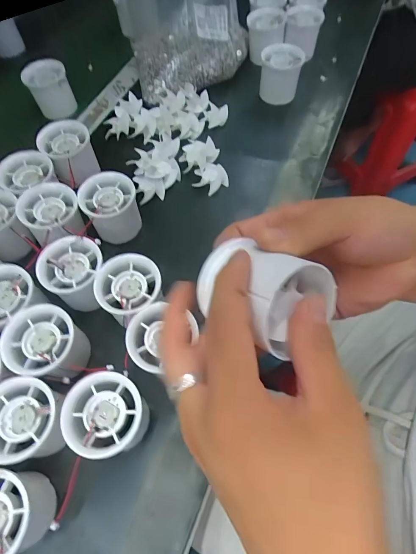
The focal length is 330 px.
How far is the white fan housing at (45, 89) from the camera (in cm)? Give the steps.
Opposite edges: (38, 60), (58, 120)
Actual size ≈ 8.7 cm
Size in the image = sqrt((58 - 38)^2 + (120 - 60)^2) = 63 px
Distance from the camera = focal length * actual size / size in the image = 330 * 8.7 / 63 = 45.6 cm
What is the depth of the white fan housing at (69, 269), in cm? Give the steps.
Opposite edges: (75, 235), (75, 310)
Actual size ≈ 7.0 cm
Size in the image = 310 - 235 = 75 px
Distance from the camera = focal length * actual size / size in the image = 330 * 7.0 / 75 = 30.8 cm
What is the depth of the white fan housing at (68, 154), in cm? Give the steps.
Opposite edges: (51, 122), (89, 177)
Actual size ≈ 7.8 cm
Size in the image = sqrt((89 - 51)^2 + (177 - 122)^2) = 67 px
Distance from the camera = focal length * actual size / size in the image = 330 * 7.8 / 67 = 38.4 cm
